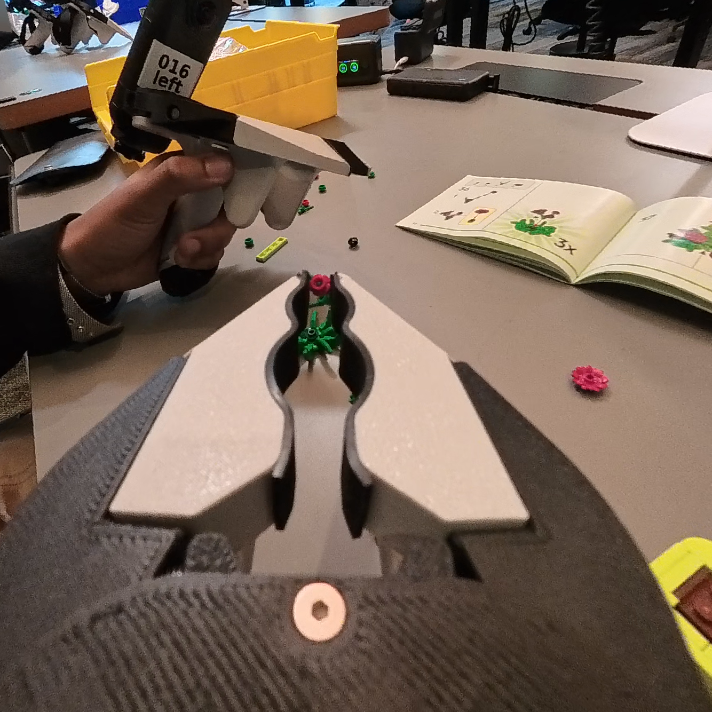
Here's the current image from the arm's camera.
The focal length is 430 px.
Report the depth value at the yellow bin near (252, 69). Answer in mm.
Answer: About 450 mm
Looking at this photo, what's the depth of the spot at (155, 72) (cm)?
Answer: About 25.5 cm
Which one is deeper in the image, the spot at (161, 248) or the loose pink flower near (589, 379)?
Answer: The spot at (161, 248)
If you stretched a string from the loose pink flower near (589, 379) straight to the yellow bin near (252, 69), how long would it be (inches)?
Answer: About 18.5 in
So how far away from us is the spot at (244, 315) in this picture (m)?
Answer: About 0.107 m
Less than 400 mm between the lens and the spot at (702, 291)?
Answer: Yes
